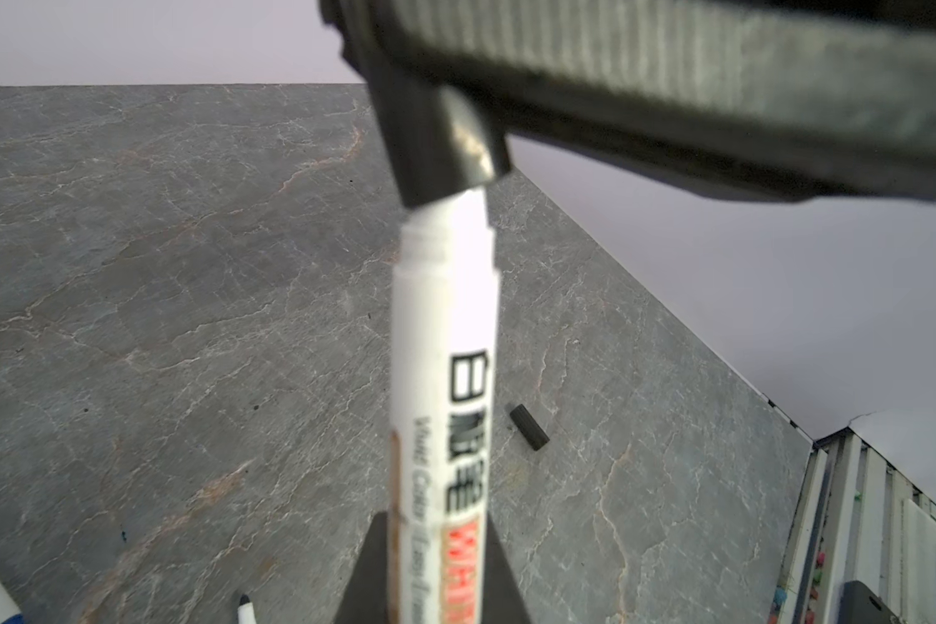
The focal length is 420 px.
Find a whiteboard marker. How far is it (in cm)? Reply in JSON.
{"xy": [443, 273], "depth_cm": 4.6}
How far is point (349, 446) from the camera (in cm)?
28.7
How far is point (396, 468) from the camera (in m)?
0.05
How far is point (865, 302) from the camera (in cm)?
46.2
